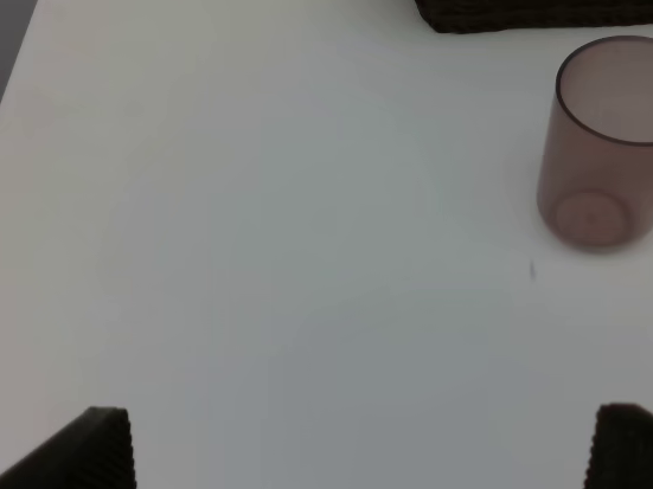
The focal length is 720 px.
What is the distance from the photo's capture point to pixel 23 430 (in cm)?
36.3

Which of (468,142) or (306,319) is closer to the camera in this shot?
(306,319)

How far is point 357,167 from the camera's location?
1.430ft

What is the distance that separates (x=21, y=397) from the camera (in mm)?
373

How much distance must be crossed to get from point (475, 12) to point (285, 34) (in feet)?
0.427

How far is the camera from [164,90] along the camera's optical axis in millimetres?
484

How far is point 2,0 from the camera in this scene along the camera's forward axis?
768 mm

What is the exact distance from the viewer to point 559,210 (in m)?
0.377

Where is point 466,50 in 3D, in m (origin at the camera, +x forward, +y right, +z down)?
(0.481, 0.093, -0.129)

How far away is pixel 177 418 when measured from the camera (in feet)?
1.180

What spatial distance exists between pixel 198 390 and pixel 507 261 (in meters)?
0.178

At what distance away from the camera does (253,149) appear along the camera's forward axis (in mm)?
450

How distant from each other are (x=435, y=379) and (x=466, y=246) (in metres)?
0.081

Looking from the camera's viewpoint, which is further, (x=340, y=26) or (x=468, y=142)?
(x=340, y=26)

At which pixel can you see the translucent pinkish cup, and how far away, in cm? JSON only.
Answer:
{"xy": [621, 143], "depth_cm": 31.4}

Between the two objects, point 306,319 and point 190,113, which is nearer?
point 306,319

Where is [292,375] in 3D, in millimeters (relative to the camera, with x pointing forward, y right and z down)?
(367, -17, 67)

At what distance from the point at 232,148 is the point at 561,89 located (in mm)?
201
